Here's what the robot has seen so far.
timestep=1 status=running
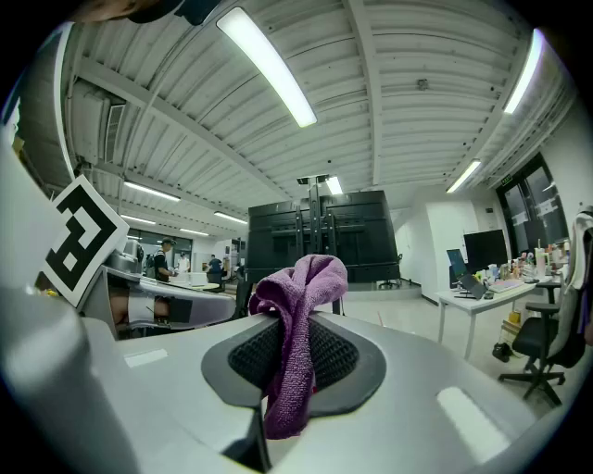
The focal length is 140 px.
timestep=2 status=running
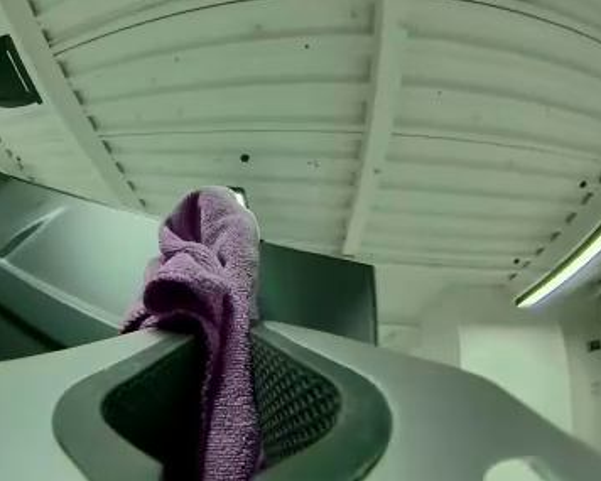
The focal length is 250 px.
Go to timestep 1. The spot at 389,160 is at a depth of two hundred six centimetres.
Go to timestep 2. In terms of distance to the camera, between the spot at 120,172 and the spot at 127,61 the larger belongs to the spot at 120,172.
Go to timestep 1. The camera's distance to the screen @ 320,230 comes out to ninety-five centimetres.
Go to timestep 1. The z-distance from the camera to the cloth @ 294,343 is eight centimetres.
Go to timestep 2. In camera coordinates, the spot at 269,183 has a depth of one hundred eighty-one centimetres.
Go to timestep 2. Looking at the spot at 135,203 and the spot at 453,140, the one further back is the spot at 135,203.
